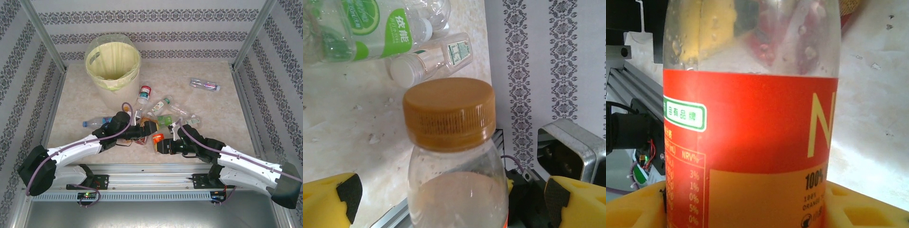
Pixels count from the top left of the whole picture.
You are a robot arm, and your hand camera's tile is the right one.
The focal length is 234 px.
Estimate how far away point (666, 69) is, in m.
0.067
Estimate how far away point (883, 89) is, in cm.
18.0
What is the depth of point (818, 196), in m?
0.069
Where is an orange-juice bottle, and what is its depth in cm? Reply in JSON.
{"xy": [747, 139], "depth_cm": 5.7}
